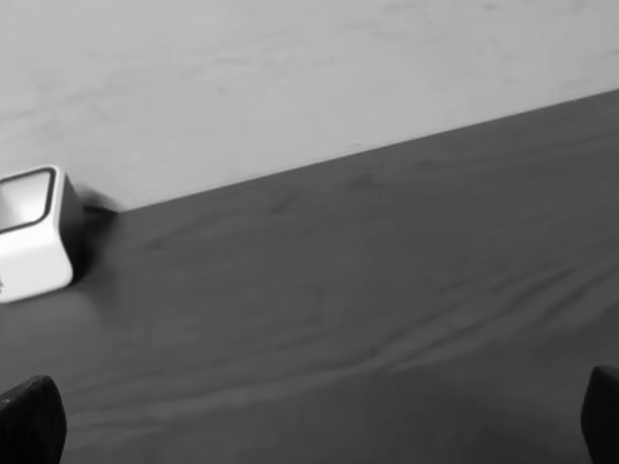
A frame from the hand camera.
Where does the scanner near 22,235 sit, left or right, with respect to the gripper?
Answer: Left.
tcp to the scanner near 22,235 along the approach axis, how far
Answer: 0.340 m.
